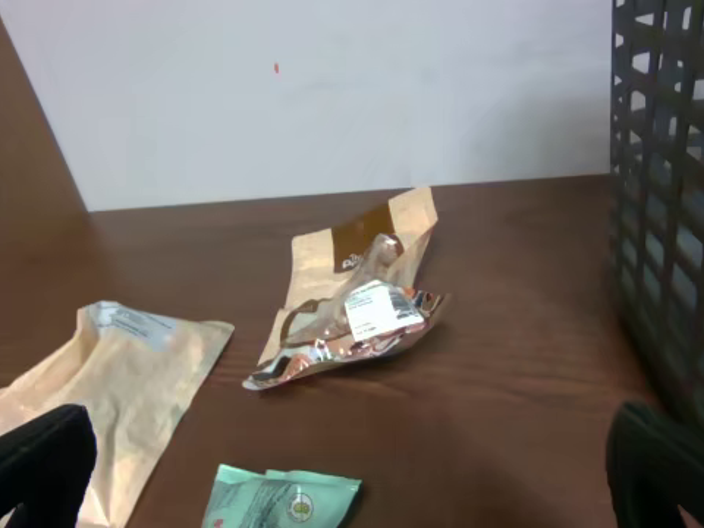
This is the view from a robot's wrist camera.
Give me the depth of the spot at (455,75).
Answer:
Close to 552 mm.
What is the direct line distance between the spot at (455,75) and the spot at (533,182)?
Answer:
Approximately 159 mm.
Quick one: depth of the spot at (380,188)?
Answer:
Roughly 636 mm from the viewpoint.
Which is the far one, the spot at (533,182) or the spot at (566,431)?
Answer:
The farther one is the spot at (533,182).
